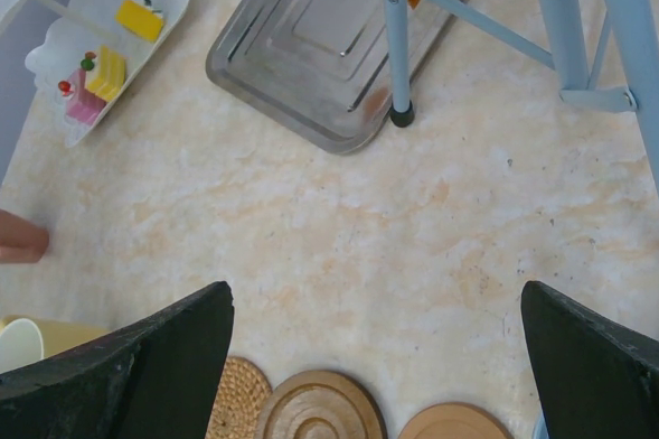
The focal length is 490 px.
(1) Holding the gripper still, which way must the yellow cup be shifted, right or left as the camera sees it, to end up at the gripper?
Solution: right
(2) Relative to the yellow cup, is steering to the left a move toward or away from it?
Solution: toward
